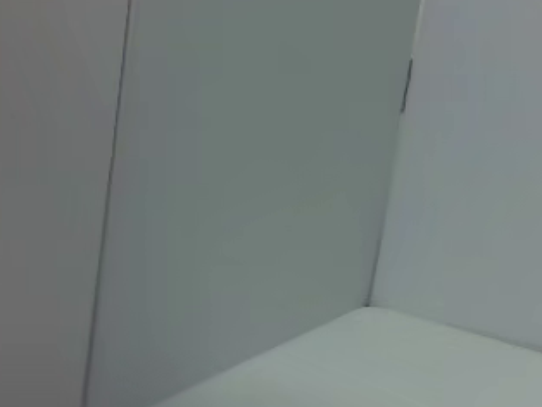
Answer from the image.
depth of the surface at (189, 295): 63.1 cm
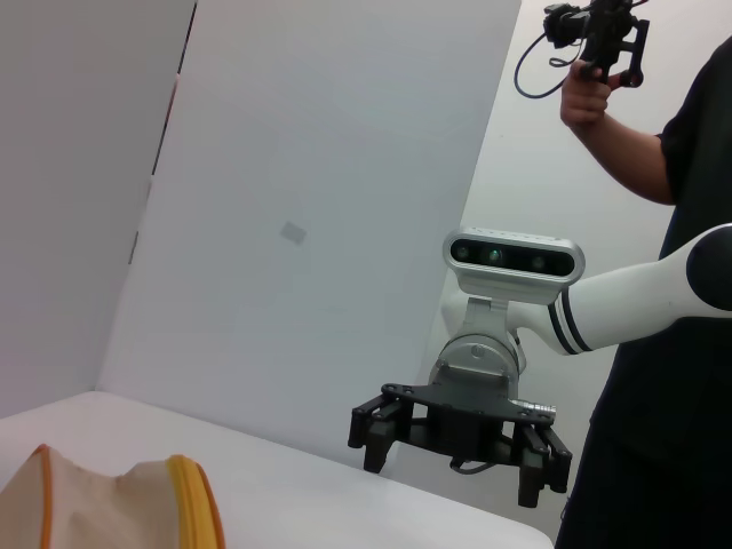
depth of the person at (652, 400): 86.7 cm
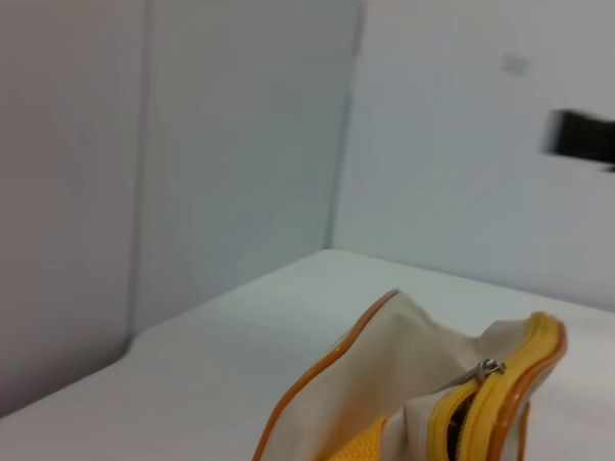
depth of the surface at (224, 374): 46.9 cm
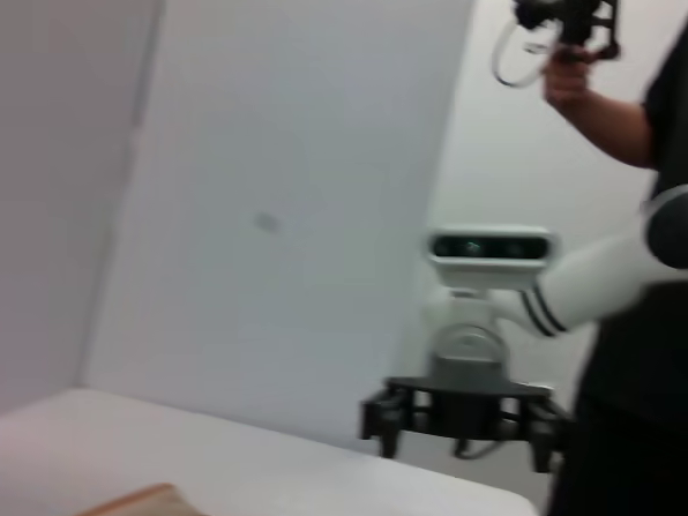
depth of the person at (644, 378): 86.8 cm
